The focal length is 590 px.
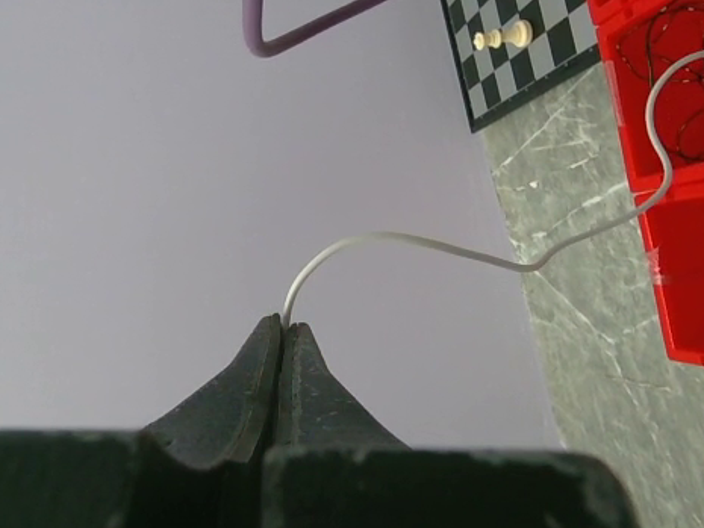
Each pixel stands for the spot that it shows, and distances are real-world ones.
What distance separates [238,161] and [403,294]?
26.3 centimetres

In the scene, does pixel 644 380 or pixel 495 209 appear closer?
pixel 644 380

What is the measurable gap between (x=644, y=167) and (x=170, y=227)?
1.658 ft

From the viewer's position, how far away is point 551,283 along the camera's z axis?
70.4 cm

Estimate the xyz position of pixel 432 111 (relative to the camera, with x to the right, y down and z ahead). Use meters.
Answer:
(0.103, -0.197, 0.771)

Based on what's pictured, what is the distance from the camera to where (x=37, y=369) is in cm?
65.7

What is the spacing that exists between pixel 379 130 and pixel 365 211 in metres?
0.105

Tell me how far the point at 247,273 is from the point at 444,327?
256mm

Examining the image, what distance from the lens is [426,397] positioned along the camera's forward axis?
2.456ft

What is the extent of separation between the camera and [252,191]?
723 mm

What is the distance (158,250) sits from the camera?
696 millimetres

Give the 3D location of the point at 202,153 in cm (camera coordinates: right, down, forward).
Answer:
(-18.3, -13.5, 71.4)

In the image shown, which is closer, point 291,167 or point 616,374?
point 616,374

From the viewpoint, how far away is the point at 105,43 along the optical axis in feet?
2.295

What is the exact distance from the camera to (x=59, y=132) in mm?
681

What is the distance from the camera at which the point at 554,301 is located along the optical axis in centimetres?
70.5

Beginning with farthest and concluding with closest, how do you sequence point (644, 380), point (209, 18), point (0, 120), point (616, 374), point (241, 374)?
point (209, 18)
point (0, 120)
point (616, 374)
point (644, 380)
point (241, 374)

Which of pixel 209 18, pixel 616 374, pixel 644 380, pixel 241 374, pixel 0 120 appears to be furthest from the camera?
pixel 209 18

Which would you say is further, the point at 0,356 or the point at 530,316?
the point at 530,316

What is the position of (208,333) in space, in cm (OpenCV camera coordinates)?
(-17.3, 8.3, 70.2)

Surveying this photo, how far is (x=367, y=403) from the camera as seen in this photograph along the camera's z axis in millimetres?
734

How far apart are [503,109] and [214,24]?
0.367 meters

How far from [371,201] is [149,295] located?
0.969 feet
